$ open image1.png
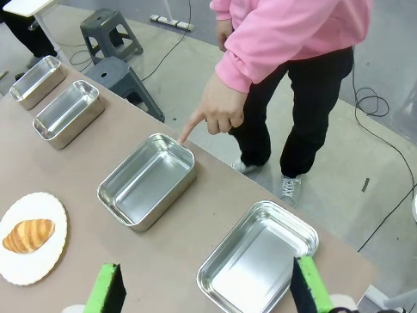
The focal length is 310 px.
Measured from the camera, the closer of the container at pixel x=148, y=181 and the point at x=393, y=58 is the container at pixel x=148, y=181.
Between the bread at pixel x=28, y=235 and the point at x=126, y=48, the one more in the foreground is the bread at pixel x=28, y=235.
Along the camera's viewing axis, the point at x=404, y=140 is 1.56 m out.
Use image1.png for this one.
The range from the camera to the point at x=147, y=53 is 2.41 m.
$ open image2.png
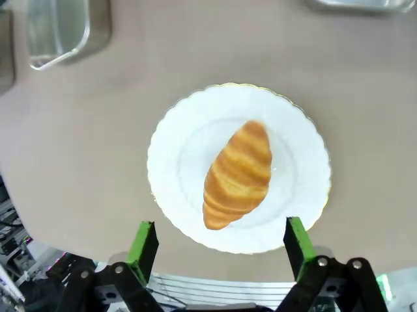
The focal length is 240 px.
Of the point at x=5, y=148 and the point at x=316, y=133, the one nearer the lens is the point at x=316, y=133.
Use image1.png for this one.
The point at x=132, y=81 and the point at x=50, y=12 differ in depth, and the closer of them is the point at x=132, y=81.
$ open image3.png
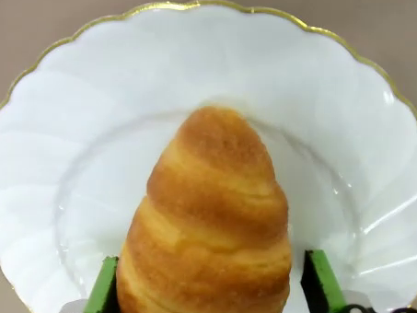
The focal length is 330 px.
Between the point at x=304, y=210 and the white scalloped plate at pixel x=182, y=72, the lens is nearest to the white scalloped plate at pixel x=182, y=72.
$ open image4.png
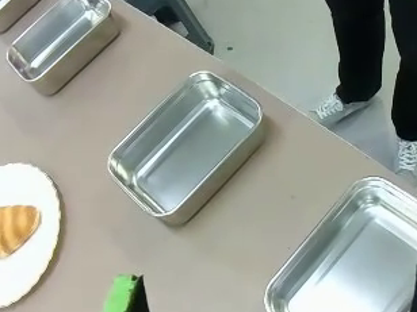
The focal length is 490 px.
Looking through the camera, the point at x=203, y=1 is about 2.11 m away.
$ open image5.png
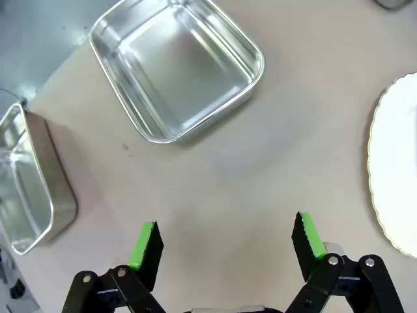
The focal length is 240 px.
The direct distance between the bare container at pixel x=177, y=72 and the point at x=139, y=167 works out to 0.11 m.
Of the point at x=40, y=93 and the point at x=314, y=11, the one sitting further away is the point at x=40, y=93.
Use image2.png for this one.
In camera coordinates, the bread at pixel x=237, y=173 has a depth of 0.23 m.
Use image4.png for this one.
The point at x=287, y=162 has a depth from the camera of 0.59 m.
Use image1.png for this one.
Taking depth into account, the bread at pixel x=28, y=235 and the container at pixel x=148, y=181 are 0.29 m apart.
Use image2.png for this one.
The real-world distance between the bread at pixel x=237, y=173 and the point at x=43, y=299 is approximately 2.11 m.
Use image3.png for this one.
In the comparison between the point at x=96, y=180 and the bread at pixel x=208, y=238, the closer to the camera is the bread at pixel x=208, y=238.
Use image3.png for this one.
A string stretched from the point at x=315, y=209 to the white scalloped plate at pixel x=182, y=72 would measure 0.07 m.
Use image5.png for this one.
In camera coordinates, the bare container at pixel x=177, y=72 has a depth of 0.25 m.
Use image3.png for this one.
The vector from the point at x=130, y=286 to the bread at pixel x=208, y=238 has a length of 0.04 m.
